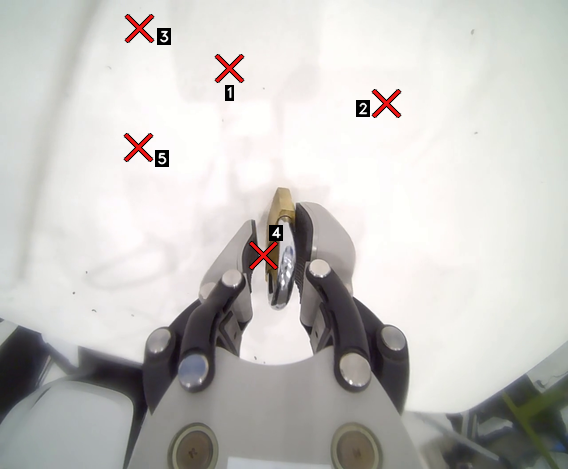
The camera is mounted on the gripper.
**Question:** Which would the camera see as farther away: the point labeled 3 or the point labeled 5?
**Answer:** The point labeled 5

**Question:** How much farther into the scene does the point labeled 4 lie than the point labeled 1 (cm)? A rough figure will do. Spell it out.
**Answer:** Five centimetres

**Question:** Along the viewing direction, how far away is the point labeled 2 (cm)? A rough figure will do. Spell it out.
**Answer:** Eleven centimetres

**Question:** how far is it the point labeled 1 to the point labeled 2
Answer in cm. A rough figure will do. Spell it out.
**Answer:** Eight centimetres

